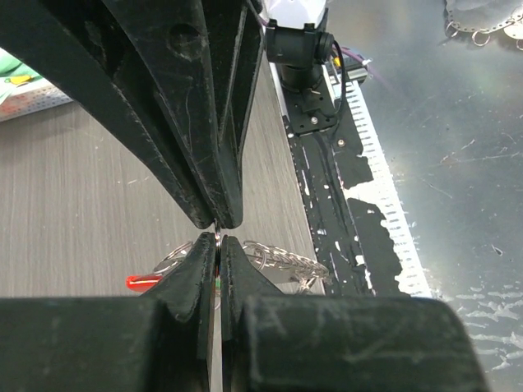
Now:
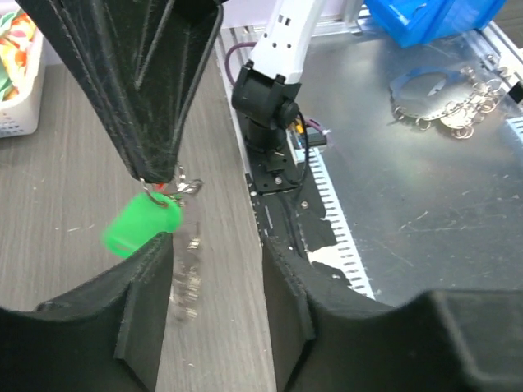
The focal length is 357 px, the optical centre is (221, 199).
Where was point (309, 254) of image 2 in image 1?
[345, 191]
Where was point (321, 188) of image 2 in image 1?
[359, 124]
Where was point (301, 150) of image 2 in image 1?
[339, 85]
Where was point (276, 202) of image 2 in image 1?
[313, 142]
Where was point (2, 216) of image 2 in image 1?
[74, 174]
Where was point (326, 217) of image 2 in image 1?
[363, 153]
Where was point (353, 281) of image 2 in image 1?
[388, 215]
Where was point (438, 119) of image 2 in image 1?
[501, 30]
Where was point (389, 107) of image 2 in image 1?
[441, 22]
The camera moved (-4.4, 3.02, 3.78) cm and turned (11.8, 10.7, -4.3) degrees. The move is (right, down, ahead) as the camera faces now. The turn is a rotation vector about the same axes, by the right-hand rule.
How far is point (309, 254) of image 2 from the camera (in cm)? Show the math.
Match in image 1: (345, 191)
Lens distortion: small
With the camera's turn undone = (345, 191) rotated by (-11.8, -10.7, 4.3) degrees = (273, 271)
Shift in x = 273 - 309 = -36 px
Pixels from centre = 273 - 221 = 52 px
Depth = (focal length × move right - pixels from centre × move ahead) / shift = (357 × (-4.4) - 52 × 3.78) / (-36) = (-1570.8 - 196.56) / (-36) = -1767.36 / (-36) = 49.1 cm
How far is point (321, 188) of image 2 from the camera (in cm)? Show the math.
Match in image 1: (359, 124)
Lens distortion: small
With the camera's turn undone = (359, 124) rotated by (-11.8, -10.7, 4.3) degrees = (287, 208)
Shift in x = 287 - 321 = -34 px
Pixels from centre = 287 - 221 = 66 px
Depth = (focal length × move right - pixels from centre × move ahead) / shift = (357 × (-4.4) - 66 × 3.78) / (-34) = (-1570.8 - 249.48) / (-34) = -1820.28 / (-34) = 53.5 cm
